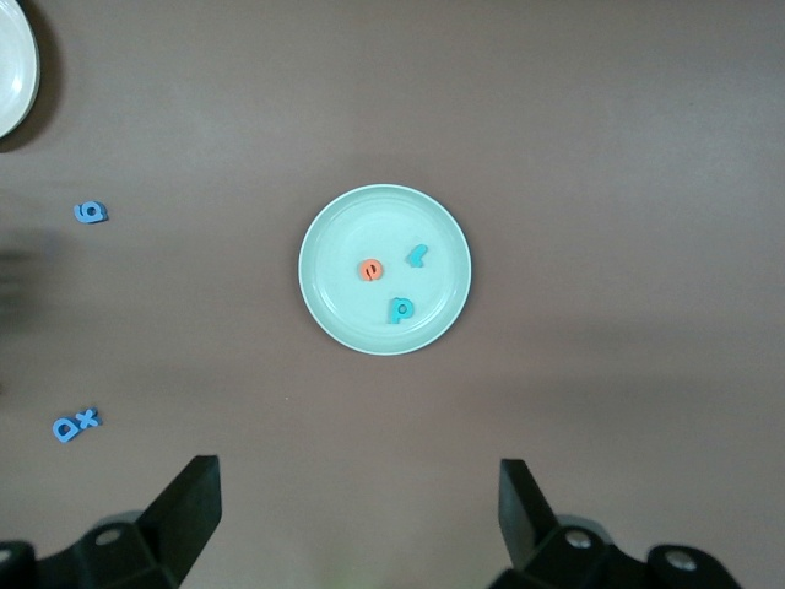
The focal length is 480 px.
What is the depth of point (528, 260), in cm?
56.3
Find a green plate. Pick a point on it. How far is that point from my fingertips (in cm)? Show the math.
Where the fingertips would meet: pixel (364, 469), depth ≈ 16.4 cm
Green plate: pixel (323, 300), depth ≈ 56.8 cm
Forward = object depth − fingertip depth = 56.8 − 16.4 = 40.4 cm
Right of the fingertips ≈ -7.6 cm
Down from the fingertips ≈ -5.5 cm
Distance = √(forward² + right² + down²) = √(40.4² + (-7.6)² + (-5.5)²) = 41.5 cm
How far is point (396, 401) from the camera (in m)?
0.602
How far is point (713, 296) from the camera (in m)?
0.563
